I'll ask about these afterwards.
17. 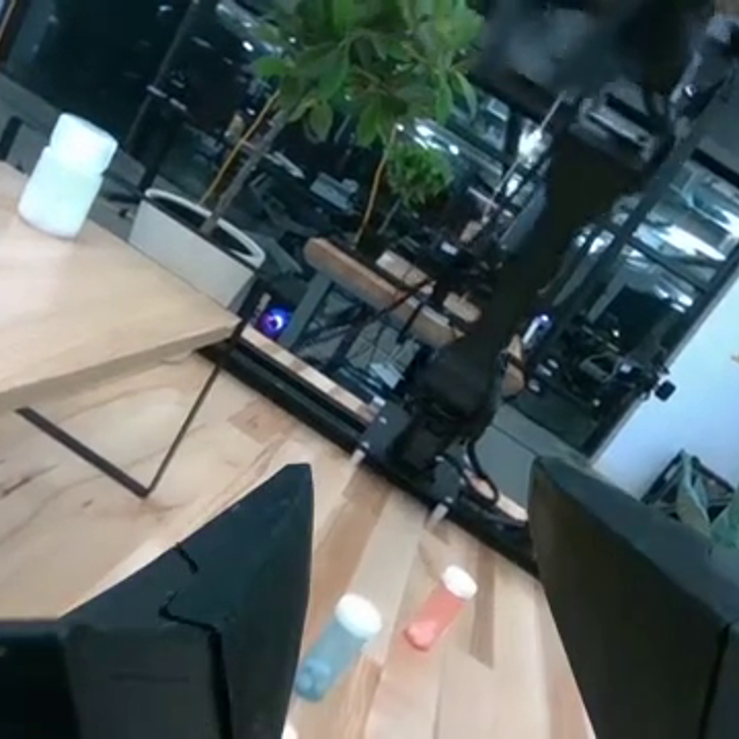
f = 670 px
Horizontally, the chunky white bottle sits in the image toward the left.
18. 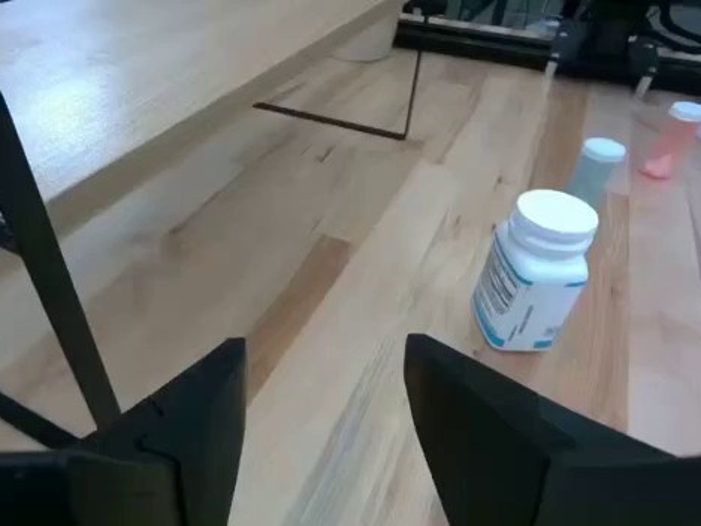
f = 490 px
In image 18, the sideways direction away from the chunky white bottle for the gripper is left.
